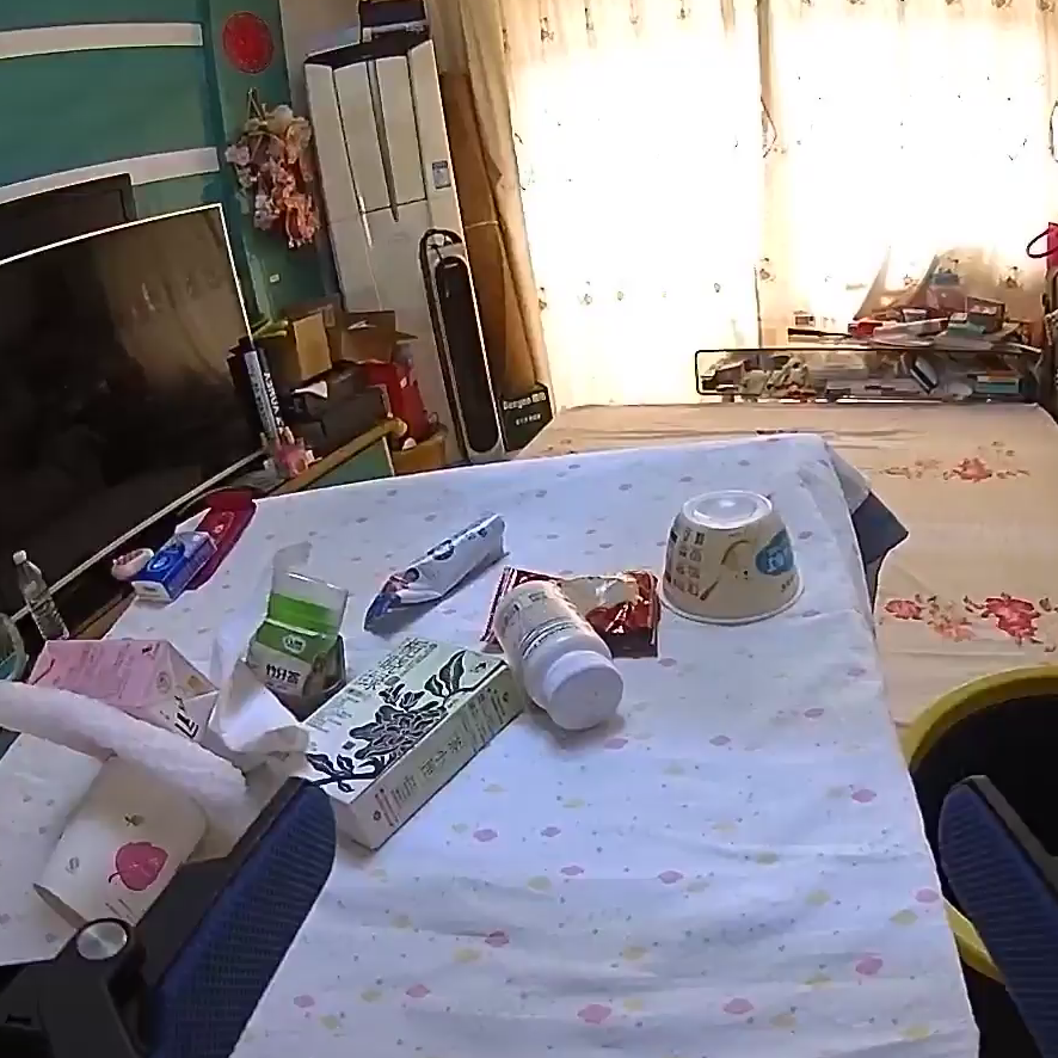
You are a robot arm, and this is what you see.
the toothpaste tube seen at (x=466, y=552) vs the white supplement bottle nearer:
The white supplement bottle.
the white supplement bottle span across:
44 mm.
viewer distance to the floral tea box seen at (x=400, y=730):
329 mm.
